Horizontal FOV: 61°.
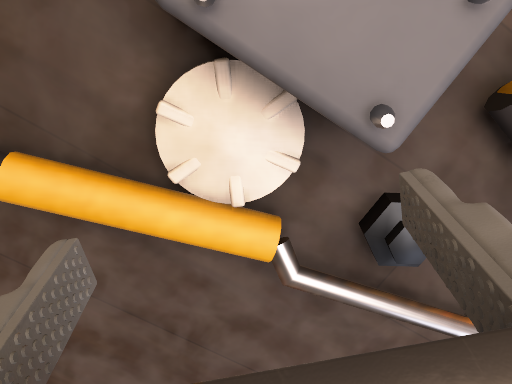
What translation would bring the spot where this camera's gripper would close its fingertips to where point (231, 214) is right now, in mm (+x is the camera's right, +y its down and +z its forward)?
(-8, -1, 92)

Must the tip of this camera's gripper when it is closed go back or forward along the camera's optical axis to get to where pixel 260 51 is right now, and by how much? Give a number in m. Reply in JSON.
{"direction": "forward", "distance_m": 0.028}

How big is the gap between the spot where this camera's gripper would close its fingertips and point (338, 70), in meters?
0.083

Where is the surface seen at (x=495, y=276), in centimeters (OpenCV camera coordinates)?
(5.0, 1.8, 9.0)

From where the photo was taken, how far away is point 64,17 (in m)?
0.219

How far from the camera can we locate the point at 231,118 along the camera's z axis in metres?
0.224

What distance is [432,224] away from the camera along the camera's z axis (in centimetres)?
11.9

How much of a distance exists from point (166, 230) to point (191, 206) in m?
0.019

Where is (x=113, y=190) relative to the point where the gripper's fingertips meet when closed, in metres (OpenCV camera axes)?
(-0.071, -0.014, 0.082)

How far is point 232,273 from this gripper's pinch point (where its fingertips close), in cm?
13.9

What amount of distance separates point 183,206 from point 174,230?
1.4 centimetres

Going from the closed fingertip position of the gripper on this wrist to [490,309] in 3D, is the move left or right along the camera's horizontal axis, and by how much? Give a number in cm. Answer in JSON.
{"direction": "right", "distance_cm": 5.5}

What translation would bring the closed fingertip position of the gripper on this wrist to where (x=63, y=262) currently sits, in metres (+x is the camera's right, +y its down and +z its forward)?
(-0.056, 0.009, -0.014)

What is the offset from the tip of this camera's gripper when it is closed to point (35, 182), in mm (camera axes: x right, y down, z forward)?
(-109, -18, 74)

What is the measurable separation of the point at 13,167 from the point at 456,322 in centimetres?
27.8

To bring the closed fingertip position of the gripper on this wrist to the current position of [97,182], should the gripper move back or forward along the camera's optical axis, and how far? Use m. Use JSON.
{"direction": "forward", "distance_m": 0.081}

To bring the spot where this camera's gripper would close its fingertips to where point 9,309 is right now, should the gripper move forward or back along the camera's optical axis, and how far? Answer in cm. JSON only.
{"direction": "back", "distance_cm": 3.6}

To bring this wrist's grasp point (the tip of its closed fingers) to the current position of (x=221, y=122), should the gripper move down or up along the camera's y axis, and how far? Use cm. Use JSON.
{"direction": "up", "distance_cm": 4.9}

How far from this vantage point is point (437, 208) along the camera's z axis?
4.69 inches

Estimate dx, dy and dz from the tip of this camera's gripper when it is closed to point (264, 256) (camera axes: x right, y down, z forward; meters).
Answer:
(0.010, 0.024, 0.097)
